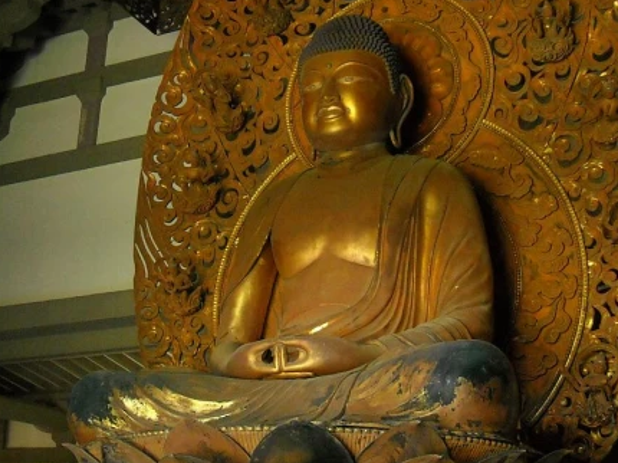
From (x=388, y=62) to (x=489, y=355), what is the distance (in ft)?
4.62

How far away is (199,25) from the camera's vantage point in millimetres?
4088

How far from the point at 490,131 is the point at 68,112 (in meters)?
2.78

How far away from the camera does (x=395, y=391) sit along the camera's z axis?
2.57 metres

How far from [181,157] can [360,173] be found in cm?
76

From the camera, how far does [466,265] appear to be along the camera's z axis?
3190mm

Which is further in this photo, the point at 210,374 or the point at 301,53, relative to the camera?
the point at 301,53

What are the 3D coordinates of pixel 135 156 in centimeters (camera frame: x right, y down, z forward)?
(-84, -37, 523)

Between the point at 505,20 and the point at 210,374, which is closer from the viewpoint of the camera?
the point at 210,374

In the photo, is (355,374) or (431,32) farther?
(431,32)

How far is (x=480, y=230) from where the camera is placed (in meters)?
3.25

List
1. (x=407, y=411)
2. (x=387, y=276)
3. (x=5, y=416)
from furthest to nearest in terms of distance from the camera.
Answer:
(x=5, y=416)
(x=387, y=276)
(x=407, y=411)

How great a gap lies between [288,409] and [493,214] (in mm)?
1161

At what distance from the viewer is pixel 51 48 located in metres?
5.87

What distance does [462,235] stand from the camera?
3.24 metres

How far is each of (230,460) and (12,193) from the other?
139 inches

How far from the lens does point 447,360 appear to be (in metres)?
2.53

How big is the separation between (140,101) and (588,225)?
2.76 metres

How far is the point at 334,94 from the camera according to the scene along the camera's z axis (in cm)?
359

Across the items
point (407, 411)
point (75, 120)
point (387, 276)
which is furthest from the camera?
point (75, 120)

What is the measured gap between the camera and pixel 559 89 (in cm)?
348

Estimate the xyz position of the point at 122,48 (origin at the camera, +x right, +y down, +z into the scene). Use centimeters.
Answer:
(-97, -95, 558)

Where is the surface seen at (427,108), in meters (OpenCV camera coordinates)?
(0.42, -0.44, 3.77)
